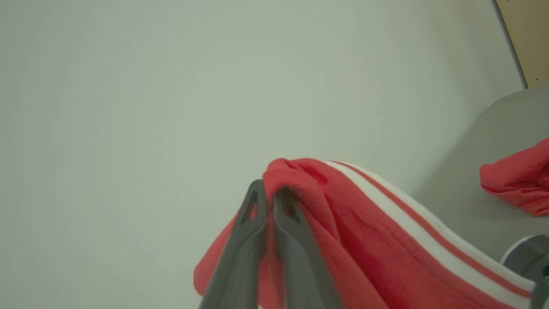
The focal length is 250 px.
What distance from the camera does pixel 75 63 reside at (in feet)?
1.34

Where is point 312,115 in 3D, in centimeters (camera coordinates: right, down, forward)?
(9.7, -10.1, 64.2)

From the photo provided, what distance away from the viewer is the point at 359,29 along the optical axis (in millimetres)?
746

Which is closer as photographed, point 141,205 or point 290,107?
point 141,205

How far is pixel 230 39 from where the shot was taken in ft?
1.80

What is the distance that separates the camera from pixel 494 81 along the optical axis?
109.6 centimetres

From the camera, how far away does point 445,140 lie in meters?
0.89

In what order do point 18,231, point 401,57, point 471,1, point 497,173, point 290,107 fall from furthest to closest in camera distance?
point 471,1
point 401,57
point 290,107
point 497,173
point 18,231

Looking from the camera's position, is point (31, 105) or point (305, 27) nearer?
point (31, 105)

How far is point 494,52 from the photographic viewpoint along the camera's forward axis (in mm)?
1096

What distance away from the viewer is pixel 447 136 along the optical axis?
899 mm

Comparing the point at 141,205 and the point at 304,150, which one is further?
the point at 304,150

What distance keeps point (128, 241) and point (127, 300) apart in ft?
0.33

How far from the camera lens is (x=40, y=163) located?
37.8cm

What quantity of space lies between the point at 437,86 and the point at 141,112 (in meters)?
0.97

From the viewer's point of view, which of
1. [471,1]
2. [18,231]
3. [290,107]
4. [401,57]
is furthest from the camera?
[471,1]

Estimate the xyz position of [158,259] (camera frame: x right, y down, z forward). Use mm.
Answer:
(-211, 190, 448)

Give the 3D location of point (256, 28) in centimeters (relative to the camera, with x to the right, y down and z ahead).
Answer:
(-4.2, -29.7, 58.0)

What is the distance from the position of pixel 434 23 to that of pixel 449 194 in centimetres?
69.6

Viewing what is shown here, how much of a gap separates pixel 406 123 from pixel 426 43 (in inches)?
13.67

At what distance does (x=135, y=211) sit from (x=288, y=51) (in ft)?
1.61

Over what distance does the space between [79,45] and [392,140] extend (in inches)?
31.47

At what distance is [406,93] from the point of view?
818mm
